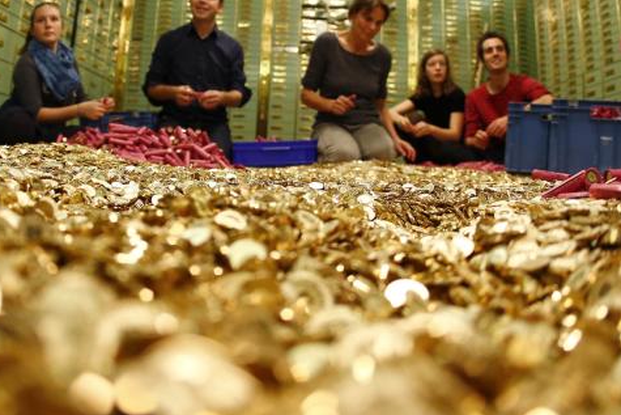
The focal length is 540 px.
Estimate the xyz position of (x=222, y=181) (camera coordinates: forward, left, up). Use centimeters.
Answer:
(120, 20, 6)

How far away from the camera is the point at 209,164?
209cm

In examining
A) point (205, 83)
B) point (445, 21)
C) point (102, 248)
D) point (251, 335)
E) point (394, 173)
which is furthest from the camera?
point (445, 21)

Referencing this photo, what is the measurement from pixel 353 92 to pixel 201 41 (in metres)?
0.96

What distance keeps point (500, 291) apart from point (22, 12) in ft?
13.3

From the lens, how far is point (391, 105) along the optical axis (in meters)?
5.31

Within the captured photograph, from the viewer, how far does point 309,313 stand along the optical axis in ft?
0.99

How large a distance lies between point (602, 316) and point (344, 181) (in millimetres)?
1093

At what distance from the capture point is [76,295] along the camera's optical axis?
0.21 m

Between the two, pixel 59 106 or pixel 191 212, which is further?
pixel 59 106

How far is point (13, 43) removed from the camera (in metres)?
3.48

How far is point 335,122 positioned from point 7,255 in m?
2.81

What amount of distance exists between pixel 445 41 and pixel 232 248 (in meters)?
5.49

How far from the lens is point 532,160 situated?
2541 millimetres

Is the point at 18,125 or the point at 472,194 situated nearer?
the point at 472,194

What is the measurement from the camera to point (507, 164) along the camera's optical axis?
2593 millimetres

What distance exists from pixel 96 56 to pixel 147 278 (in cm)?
502

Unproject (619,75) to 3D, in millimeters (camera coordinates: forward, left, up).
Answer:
(4294, -2350, 1041)

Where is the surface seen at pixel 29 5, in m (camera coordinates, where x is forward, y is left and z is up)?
(3.55, 2.05, 1.46)

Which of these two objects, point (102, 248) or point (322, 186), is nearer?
point (102, 248)

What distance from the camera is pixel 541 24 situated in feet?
17.6

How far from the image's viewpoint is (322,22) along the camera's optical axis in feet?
17.2

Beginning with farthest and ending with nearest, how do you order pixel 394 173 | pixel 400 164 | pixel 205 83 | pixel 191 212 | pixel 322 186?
pixel 205 83
pixel 400 164
pixel 394 173
pixel 322 186
pixel 191 212
